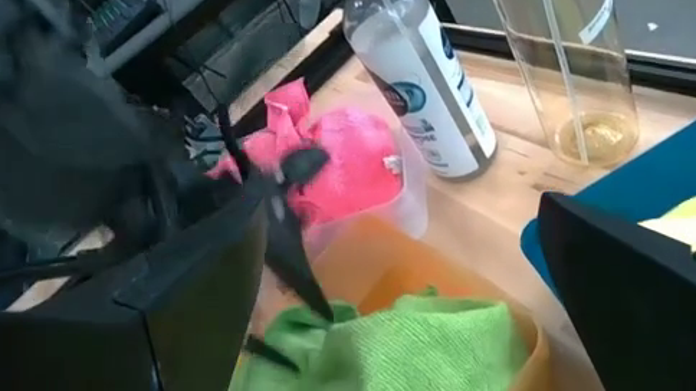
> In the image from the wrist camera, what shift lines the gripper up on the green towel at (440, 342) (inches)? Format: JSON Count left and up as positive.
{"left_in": -1.2, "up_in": -5.3}
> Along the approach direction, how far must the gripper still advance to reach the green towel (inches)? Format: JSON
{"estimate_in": 3.9}
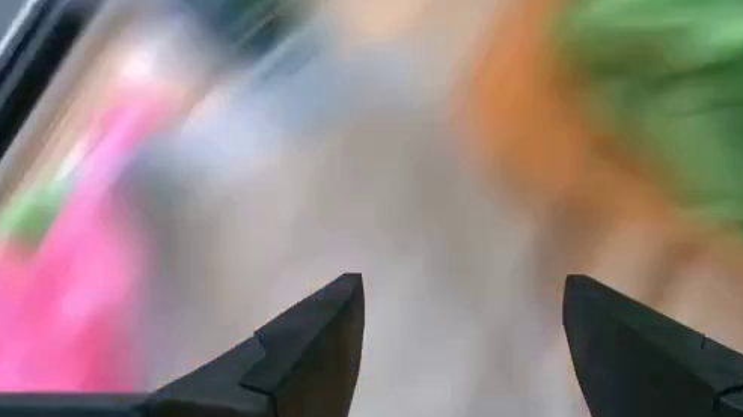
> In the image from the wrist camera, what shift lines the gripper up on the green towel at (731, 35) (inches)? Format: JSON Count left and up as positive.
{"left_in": -5.4, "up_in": 2.2}
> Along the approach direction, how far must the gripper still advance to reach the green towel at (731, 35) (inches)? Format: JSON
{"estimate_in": 5.9}
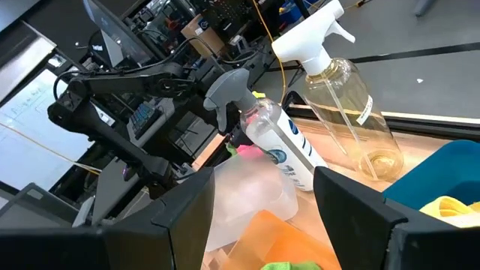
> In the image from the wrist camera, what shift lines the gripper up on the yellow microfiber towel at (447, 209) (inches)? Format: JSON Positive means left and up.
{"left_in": -8.1, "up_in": -4.2}
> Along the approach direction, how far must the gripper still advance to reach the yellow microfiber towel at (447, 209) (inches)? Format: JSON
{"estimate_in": 4.7}
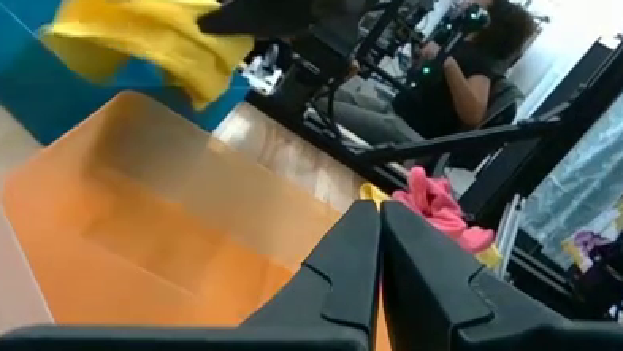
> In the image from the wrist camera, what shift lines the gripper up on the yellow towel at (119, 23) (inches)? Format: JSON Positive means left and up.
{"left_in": 7.1, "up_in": 0.1}
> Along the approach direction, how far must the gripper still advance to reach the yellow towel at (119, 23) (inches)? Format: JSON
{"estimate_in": 12.2}
